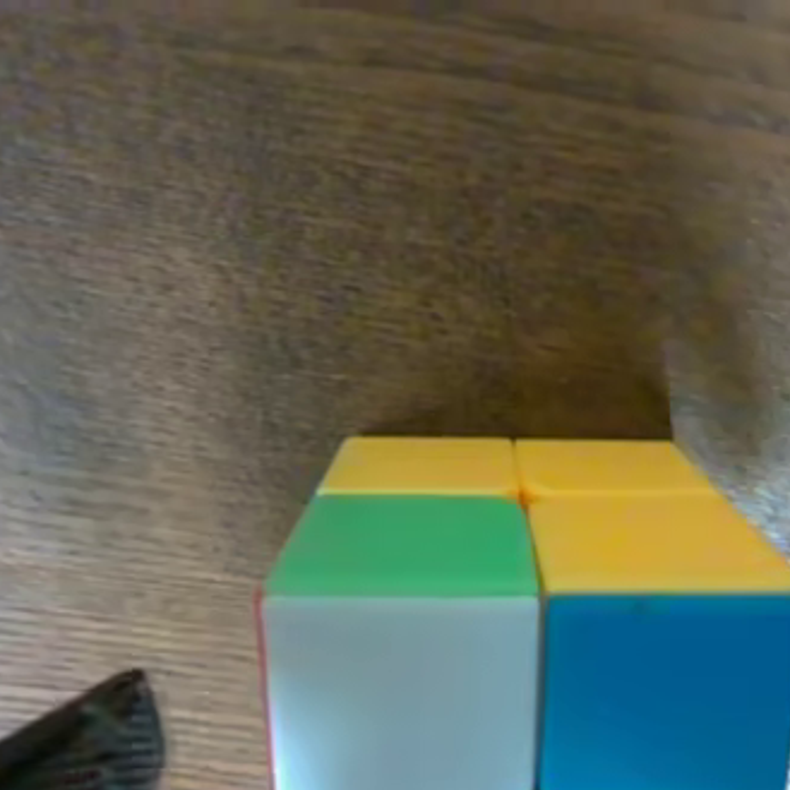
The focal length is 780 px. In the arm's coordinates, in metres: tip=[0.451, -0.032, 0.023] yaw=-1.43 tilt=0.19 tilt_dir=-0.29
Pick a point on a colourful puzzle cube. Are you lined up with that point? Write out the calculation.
Colourful puzzle cube: pixel (536, 637)
Where the gripper would land: (507, 715)
Offset right in the image: about 0.001 m
Offset up in the image: about 0.022 m
Image right, in the arm's axes = (cos(yaw), sin(yaw)) = (cos(-1.43), sin(-1.43)) = (0.140, -0.990)
Image up, in the arm's axes = (-sin(yaw), cos(yaw)) = (0.990, 0.140)
Move = offset right * image right + offset up * image up = 0.001 * (0.140, -0.990) + 0.022 * (0.990, 0.140) = (0.022, 0.002) m
New position = tip + move = (0.451, -0.032) + (0.022, 0.002) = (0.473, -0.030) m
Distance to move = sqrt(0.022^2 + 0.002^2) = 0.022 m
Lined up (within 0.02 m)? 0.022 >= 0.02, so no
